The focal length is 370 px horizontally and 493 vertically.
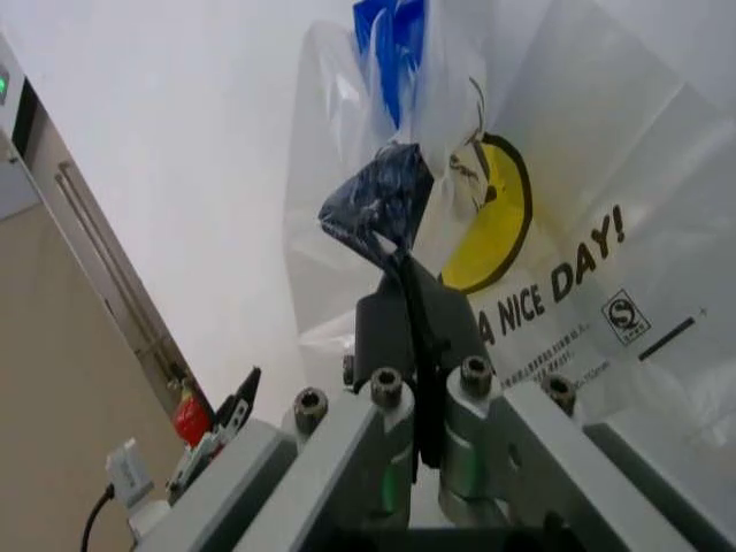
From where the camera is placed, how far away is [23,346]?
1.647 metres

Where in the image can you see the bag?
(384, 206)

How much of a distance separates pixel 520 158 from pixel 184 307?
28.13 inches

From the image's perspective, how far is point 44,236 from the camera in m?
1.818

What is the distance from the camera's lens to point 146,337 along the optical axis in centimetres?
328.6

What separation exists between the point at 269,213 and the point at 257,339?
0.709 ft

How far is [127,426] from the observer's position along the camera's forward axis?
6.316 ft

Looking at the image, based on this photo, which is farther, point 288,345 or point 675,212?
point 288,345

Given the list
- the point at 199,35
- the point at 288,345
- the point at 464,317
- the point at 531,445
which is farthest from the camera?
the point at 288,345

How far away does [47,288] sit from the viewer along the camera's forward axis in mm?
1776

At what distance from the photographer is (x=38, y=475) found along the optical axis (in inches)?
62.52

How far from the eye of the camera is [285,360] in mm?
722

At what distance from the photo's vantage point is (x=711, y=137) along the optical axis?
1.122 ft

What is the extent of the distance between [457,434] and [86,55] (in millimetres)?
882

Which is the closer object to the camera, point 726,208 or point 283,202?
point 726,208

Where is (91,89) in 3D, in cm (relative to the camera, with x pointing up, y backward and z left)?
(27.8, -71.9, 53.2)

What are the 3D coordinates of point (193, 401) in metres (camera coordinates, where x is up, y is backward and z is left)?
(-0.232, -0.936, 0.429)

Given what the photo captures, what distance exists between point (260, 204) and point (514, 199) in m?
0.402
